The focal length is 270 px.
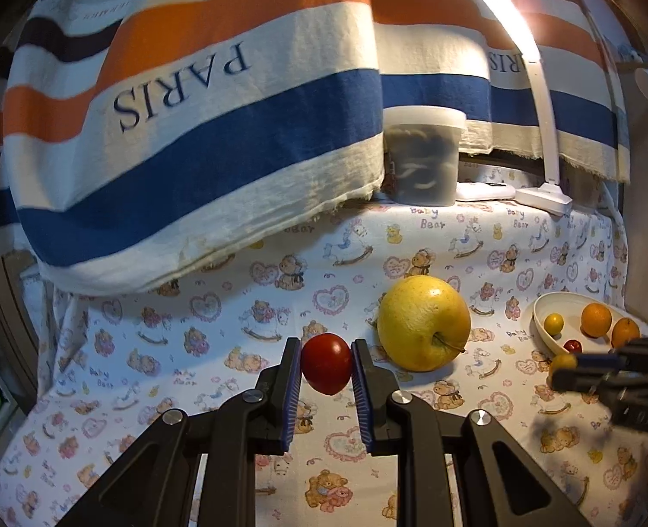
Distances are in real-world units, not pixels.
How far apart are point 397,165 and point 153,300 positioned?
302mm

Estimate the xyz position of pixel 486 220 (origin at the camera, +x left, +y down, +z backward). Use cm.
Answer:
(-18.0, -5.0, -25.3)

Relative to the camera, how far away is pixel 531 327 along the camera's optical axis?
26.1cm

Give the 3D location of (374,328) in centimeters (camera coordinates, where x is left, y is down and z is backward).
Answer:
(-5.4, 7.0, -27.7)

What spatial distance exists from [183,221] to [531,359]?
0.366m

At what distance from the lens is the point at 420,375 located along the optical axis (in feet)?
0.742

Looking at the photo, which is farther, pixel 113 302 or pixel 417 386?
pixel 113 302

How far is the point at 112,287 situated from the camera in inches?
6.79

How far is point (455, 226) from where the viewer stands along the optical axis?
0.824ft

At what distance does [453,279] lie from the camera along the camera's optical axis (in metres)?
0.274

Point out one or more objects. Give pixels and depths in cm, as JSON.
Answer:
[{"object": "bear-print cloth", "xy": [221, 317], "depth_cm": 25.8}, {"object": "lidded plastic tub", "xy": [424, 155], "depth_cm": 24.5}, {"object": "big yellow apple", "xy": [424, 323], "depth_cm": 20.2}, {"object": "small red fruit", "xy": [327, 362], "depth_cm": 10.2}]

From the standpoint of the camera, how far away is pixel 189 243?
0.189 m

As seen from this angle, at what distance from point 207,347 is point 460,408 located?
0.259 metres

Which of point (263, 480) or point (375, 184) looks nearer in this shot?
point (263, 480)

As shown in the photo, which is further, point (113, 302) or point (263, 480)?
point (113, 302)

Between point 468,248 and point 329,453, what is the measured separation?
242 millimetres

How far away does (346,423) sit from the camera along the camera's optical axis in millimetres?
183

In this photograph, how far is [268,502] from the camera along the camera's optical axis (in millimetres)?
116
